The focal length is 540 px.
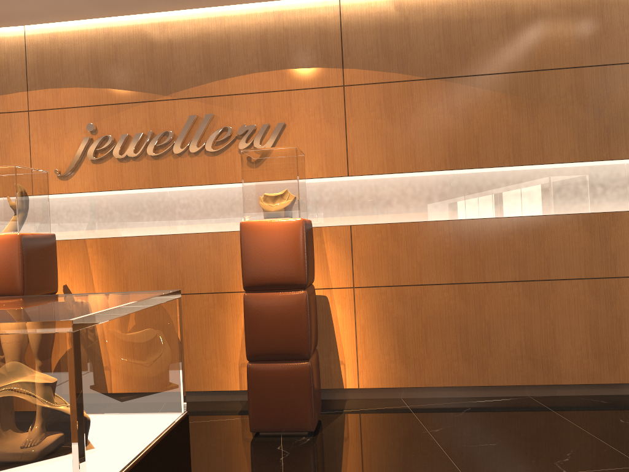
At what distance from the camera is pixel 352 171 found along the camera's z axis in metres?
4.49

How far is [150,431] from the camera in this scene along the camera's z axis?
1396 mm

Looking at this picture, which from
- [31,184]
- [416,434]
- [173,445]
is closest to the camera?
[173,445]

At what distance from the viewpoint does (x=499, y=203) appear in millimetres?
4362

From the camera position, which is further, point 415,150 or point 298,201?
point 415,150

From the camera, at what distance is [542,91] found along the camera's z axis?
14.2ft

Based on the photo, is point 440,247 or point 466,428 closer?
point 466,428

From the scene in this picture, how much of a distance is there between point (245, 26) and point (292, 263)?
218 centimetres

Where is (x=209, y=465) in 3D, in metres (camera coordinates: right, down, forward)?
(-0.64, 1.40, 3.34)

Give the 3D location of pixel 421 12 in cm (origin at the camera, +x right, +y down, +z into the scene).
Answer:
(86, -181, 442)

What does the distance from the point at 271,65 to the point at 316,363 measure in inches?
96.8

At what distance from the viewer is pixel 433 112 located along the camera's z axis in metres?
4.41

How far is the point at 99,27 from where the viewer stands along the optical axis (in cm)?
473

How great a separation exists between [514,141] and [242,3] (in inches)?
97.4

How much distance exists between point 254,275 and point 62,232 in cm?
209

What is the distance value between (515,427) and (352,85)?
2867mm

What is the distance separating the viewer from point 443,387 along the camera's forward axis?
447 cm

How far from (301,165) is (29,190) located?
6.84 feet

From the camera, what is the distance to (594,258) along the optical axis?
4.28m

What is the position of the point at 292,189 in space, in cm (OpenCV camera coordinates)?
(-15, -32, 376)

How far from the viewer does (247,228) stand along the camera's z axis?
376 centimetres

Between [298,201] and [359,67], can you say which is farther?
[359,67]

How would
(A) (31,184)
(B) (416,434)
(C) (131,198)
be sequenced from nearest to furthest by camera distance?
(B) (416,434) → (A) (31,184) → (C) (131,198)
